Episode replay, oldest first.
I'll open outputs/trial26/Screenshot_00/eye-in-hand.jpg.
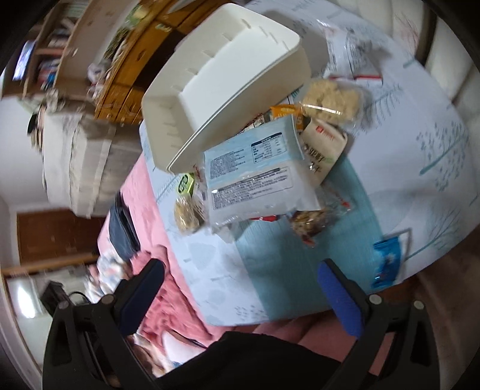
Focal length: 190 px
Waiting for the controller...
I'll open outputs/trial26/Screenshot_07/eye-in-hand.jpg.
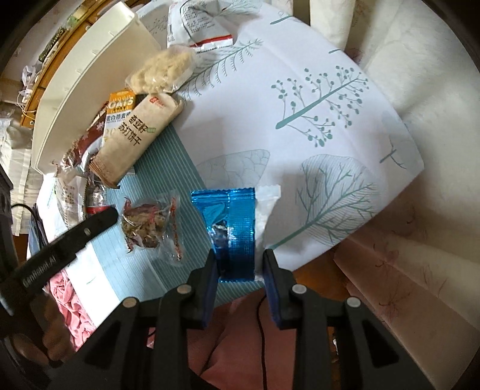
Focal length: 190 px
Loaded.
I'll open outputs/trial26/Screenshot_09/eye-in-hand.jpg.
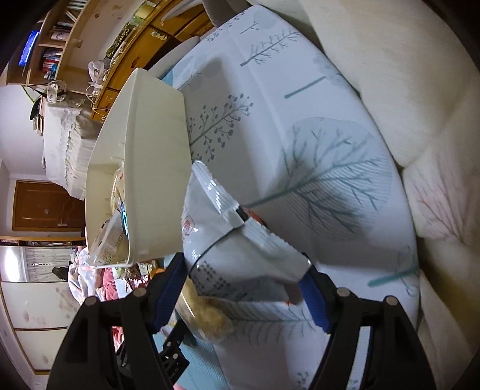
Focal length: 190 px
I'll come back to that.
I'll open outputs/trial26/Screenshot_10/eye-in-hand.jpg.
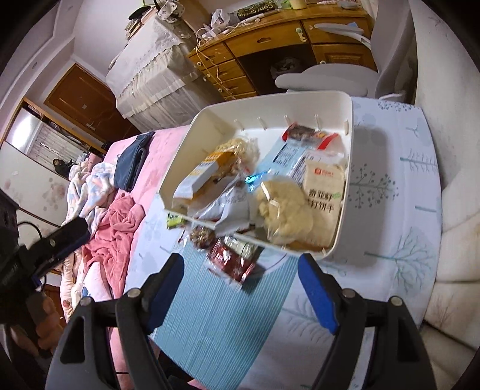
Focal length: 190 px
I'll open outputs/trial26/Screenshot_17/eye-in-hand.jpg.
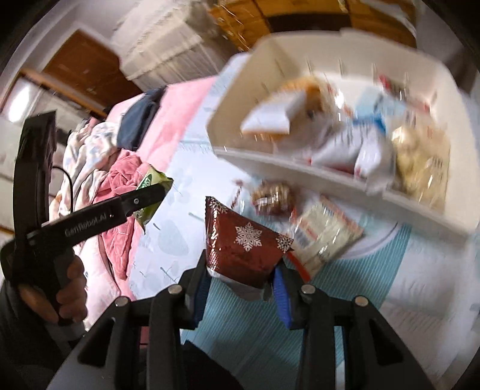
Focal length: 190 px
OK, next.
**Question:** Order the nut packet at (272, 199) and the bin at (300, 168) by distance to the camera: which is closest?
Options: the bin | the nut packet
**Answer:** the bin

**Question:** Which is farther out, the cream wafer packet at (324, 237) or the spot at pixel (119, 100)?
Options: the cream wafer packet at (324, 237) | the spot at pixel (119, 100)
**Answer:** the spot at pixel (119, 100)

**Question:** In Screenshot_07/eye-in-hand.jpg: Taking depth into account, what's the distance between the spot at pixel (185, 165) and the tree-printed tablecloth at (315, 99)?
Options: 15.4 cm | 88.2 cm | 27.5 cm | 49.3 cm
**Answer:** 15.4 cm

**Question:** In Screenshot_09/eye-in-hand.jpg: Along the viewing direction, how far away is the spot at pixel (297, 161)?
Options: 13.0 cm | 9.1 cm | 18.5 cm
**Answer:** 13.0 cm

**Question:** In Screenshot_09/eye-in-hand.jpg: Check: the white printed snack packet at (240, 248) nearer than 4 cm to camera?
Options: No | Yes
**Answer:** No

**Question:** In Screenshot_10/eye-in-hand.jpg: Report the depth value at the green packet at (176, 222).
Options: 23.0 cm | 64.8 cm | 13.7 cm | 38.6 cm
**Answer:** 38.6 cm

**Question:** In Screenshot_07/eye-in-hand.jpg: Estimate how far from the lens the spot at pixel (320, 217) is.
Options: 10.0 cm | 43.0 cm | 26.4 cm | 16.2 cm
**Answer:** 16.2 cm

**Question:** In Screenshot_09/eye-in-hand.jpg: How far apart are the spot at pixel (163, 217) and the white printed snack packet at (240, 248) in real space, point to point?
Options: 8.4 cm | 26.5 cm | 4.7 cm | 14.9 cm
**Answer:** 8.4 cm

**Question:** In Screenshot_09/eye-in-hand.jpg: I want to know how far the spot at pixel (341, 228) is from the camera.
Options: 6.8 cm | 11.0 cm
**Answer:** 11.0 cm

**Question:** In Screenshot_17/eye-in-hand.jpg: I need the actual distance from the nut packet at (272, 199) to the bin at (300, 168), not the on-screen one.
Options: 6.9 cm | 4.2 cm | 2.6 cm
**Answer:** 6.9 cm

